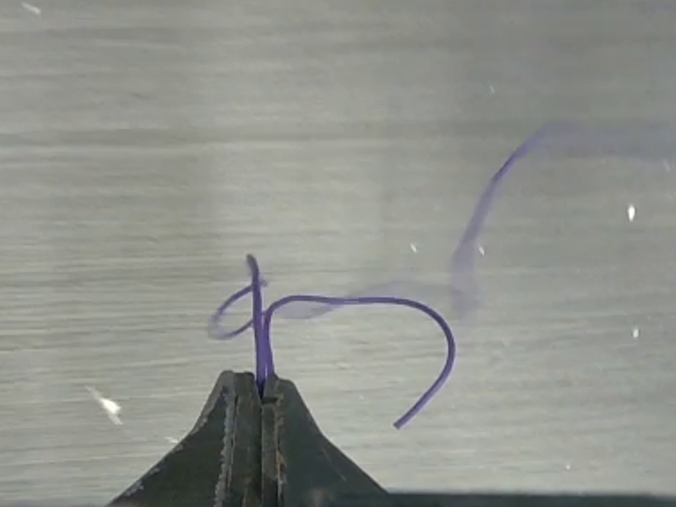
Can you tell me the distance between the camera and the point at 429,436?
0.359 metres

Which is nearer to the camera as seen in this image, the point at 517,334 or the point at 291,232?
the point at 291,232

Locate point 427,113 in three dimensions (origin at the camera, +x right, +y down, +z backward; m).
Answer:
(0.042, -0.067, -0.350)

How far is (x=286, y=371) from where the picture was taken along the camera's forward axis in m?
0.343

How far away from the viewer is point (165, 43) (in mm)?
325

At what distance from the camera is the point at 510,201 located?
1.180 ft

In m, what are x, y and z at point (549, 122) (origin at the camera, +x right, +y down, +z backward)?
(0.103, -0.064, -0.361)

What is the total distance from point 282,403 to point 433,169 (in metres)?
0.246

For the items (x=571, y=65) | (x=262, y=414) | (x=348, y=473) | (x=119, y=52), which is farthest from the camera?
(x=571, y=65)

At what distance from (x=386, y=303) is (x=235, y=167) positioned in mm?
99

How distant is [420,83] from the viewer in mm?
348

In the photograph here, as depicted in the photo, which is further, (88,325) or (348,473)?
(88,325)

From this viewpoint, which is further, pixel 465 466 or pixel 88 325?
pixel 465 466

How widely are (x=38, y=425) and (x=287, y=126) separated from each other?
18.7cm

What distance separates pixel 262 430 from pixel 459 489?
0.283 m

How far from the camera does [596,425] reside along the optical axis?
1.231 feet

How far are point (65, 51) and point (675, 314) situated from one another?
330 mm

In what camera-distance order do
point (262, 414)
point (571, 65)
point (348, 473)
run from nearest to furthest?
point (348, 473) → point (262, 414) → point (571, 65)

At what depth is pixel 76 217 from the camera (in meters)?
0.321

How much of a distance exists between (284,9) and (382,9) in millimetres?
47

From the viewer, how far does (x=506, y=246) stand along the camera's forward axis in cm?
36.1

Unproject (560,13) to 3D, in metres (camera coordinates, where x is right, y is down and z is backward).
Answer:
(0.107, -0.116, -0.359)

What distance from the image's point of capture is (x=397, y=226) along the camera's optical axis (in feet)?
1.148
